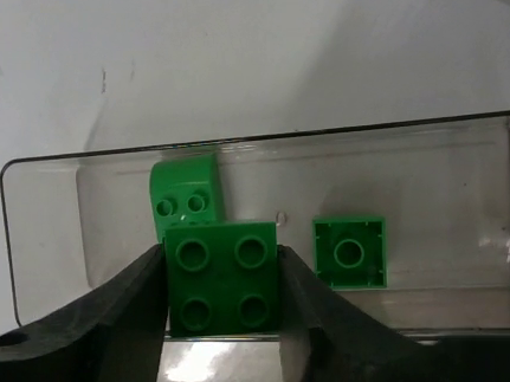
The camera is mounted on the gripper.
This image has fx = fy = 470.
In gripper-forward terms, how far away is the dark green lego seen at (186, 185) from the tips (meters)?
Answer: about 0.063 meters
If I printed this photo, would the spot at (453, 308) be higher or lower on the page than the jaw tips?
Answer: lower
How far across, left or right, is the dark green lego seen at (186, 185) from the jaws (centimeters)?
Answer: 2.0 centimeters to the left
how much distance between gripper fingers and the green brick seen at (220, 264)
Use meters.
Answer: about 0.017 meters
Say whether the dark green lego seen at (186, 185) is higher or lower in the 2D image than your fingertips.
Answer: higher
